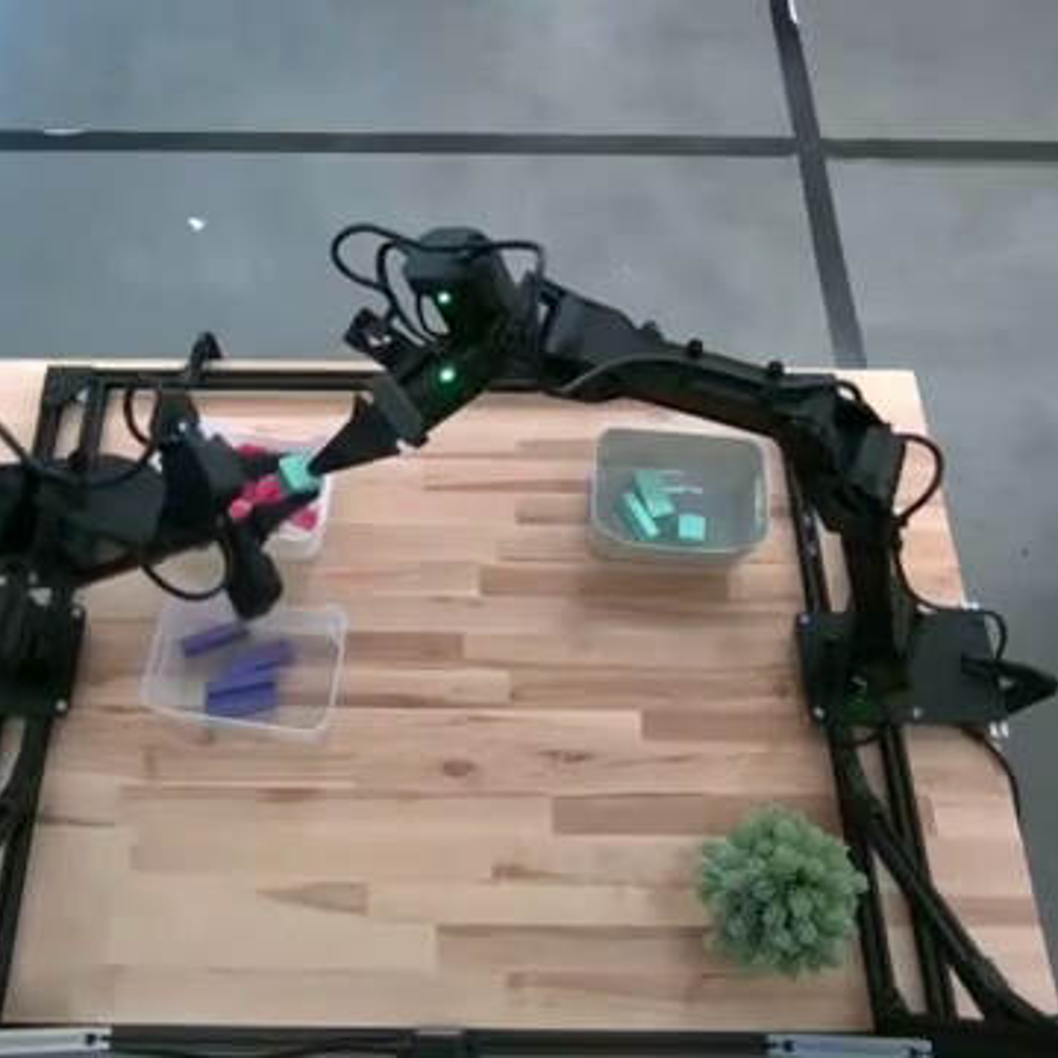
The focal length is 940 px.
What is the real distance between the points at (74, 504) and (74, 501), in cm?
0.2
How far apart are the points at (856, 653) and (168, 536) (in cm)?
66.7
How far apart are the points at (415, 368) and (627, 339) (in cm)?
17.0
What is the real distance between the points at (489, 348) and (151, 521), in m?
0.298
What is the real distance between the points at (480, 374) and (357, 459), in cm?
12.2
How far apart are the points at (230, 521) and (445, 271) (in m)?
0.250
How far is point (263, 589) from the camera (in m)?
0.702
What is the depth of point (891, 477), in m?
0.714
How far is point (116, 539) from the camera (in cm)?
61.9
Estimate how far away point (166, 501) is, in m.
0.698
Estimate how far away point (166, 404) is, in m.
0.737
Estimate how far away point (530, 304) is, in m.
0.732
